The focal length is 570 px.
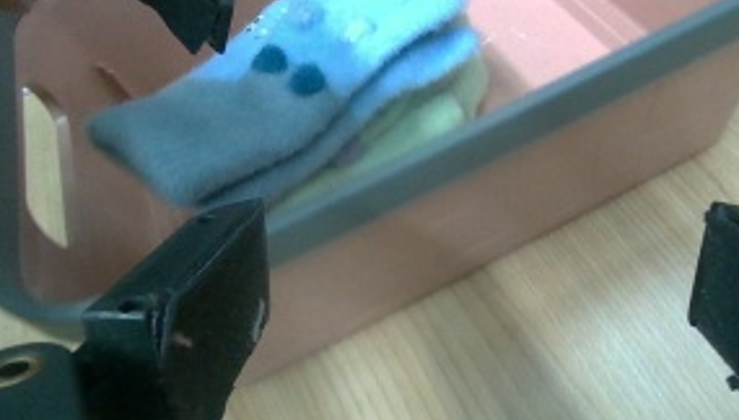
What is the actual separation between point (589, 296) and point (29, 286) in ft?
0.568

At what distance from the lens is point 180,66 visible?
303 millimetres

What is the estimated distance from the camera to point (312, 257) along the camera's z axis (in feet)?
0.519

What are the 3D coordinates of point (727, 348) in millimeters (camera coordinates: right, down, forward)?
(54, 21, 80)

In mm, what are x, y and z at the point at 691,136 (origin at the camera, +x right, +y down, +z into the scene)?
(121, -28, 201)

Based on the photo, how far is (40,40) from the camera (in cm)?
25.4

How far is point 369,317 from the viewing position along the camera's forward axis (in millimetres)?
207

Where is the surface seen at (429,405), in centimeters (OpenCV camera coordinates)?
(2.1, 6.8, 19.3)

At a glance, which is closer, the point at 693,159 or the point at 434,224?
the point at 434,224

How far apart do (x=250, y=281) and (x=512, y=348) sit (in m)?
0.136

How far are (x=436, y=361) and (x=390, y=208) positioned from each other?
79 mm

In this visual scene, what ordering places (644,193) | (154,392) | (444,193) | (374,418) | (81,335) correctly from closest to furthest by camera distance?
(154,392) → (81,335) → (444,193) → (374,418) → (644,193)

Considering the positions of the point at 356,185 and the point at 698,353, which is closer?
the point at 356,185

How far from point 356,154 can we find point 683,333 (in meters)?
0.132

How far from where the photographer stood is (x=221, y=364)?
0.077 meters

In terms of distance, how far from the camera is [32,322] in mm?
141

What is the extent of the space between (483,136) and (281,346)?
103 millimetres

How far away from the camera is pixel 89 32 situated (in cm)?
27.3

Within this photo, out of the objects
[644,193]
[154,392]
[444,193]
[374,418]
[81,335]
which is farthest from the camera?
[644,193]

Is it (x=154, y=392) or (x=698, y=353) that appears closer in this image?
(x=154, y=392)

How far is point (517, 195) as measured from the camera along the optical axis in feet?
0.595

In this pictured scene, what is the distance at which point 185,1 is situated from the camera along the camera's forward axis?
121 mm

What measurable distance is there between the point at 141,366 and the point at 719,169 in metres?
0.226
